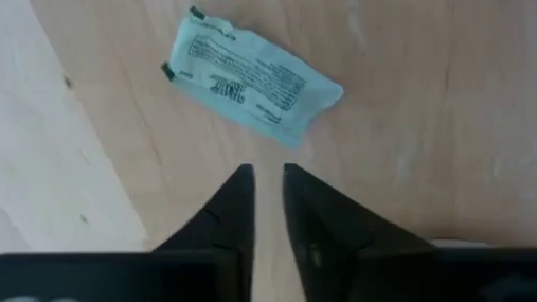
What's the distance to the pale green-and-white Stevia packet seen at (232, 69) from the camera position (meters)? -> 0.123
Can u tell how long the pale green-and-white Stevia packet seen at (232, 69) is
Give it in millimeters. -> 58
